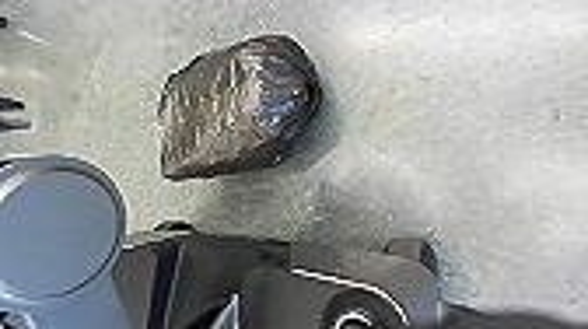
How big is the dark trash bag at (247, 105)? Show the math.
True size: about 32.5 cm
Edge pixels: (164, 119), (319, 93)
Size in pixels = sqrt((319 - 164)^2 + (119 - 93)^2) = 157 px
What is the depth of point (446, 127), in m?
0.57
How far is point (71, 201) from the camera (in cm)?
28.0
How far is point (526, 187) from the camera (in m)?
0.51
